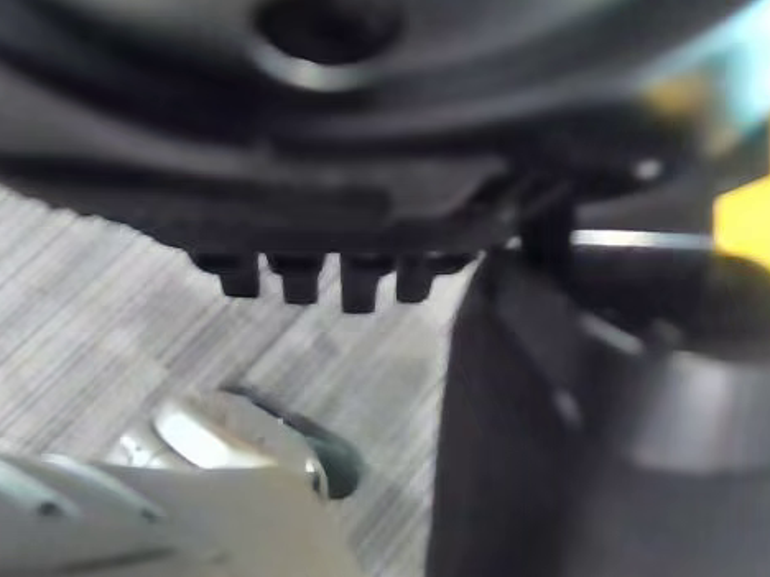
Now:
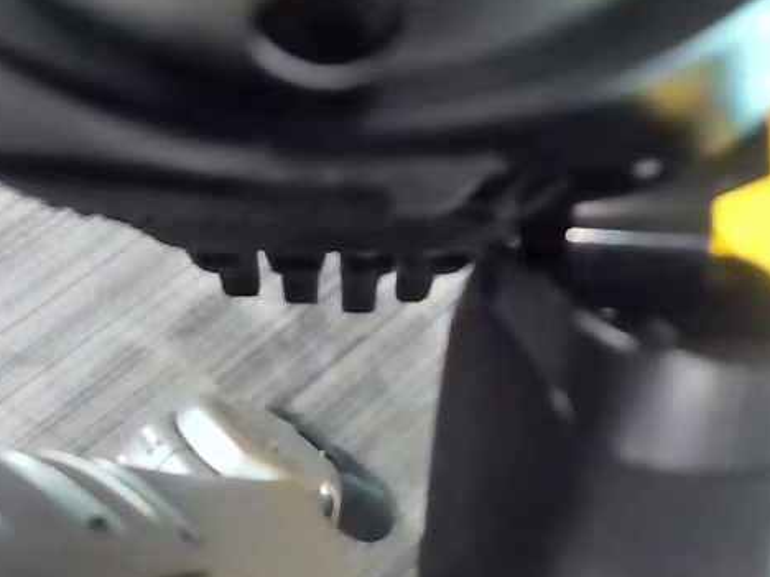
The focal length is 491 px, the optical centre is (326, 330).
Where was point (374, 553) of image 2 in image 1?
[346, 508]
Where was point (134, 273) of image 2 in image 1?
[62, 269]
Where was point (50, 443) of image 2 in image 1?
[0, 454]
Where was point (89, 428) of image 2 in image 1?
[39, 433]
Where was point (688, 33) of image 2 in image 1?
on the gripper
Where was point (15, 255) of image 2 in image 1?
out of view
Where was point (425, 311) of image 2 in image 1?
hidden
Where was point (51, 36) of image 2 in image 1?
on the gripper
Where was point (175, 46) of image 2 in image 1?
on the gripper
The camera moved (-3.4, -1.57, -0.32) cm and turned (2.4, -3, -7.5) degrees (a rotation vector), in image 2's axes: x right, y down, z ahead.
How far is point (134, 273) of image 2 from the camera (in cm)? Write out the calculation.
In image 1: (62, 269)
Lens distortion: small
Corrected for the turn = (62, 269) rotated by (-2.4, 3, 7.5) degrees = (104, 260)
Shift in x = 104 - 134 = -30 px
Pixels from centre = 104 - 326 = -222 px
Depth = (focal length * move right - pixels from centre * move ahead) / shift = (491 * (-3.4) - (-222) * (-0.32)) / (-30) = (-1669.4 - 71.04) / (-30) = -1740.44 / (-30) = 58.0 cm
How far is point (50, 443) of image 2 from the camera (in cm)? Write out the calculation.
In image 1: (0, 454)
Lens distortion: small
Corrected for the turn = (0, 454) rotated by (-2.4, 3, 7.5) degrees = (19, 430)
Shift in x = 19 - 50 = -31 px
Pixels from centre = 19 - 326 = -307 px
Depth = (focal length * move right - pixels from centre * move ahead) / shift = (491 * (-3.4) - (-307) * (-0.32)) / (-31) = (-1669.4 - 98.24) / (-31) = -1767.64 / (-31) = 57.0 cm
